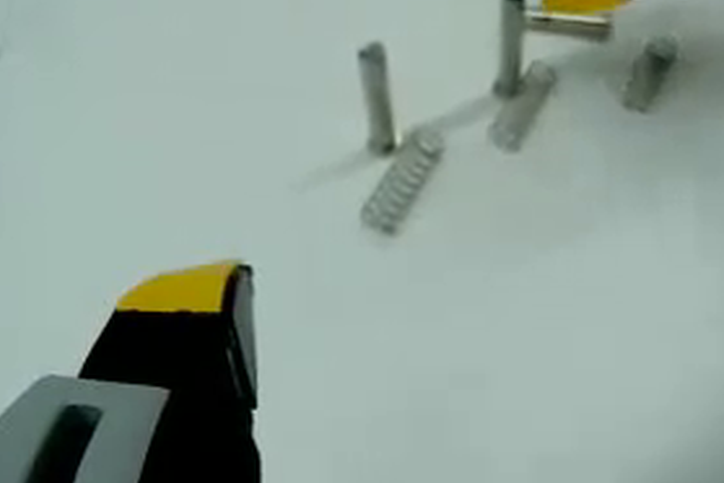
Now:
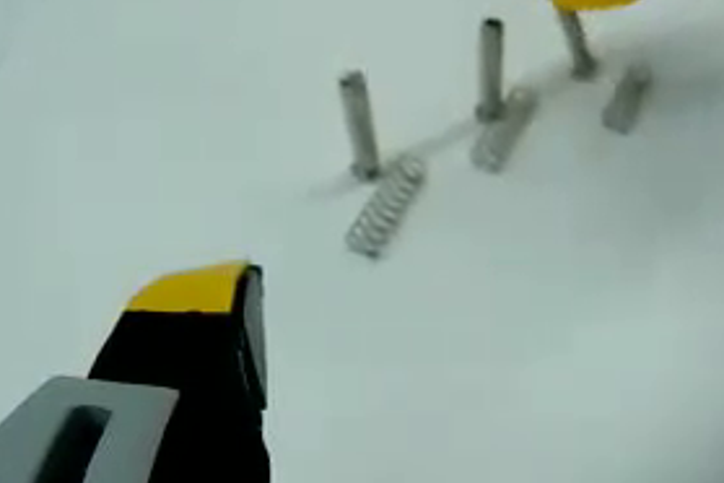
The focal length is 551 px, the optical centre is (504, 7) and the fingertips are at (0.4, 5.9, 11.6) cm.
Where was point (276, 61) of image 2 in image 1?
[291, 35]
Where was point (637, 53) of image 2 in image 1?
[657, 28]
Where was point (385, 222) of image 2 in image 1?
[401, 198]
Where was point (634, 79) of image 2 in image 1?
[655, 55]
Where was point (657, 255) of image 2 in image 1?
[672, 241]
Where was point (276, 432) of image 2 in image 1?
[275, 420]
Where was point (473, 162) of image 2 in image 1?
[491, 139]
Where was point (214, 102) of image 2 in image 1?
[227, 77]
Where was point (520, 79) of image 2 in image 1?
[539, 54]
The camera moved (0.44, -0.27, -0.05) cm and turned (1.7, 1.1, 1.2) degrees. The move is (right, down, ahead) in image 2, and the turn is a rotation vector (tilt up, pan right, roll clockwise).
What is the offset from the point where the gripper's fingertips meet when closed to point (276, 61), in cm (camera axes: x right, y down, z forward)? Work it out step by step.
In image 1: (291, 35)
Lens distortion: too large to triangulate
Estimated depth ≈ 32.4 cm
Right of the camera ≈ -14.3 cm
Down from the camera ≈ 3.3 cm
From the fingertips = (right, down, depth) - fingertips = (-14.3, 3.3, 32.4) - (0.4, 5.9, 11.6) = (-14.7, -2.6, 20.8) cm
Between the fingers? no
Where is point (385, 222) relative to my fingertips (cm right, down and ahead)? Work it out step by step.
In image 1: (401, 198)
Lens distortion: too large to triangulate
Estimated depth ≈ 22.5 cm
Right of the camera ≈ -5.2 cm
Down from the camera ≈ 9.4 cm
From the fingertips = (right, down, depth) - fingertips = (-5.2, 9.4, 22.5) - (0.4, 5.9, 11.6) = (-5.6, 3.5, 10.9) cm
Between the fingers? no
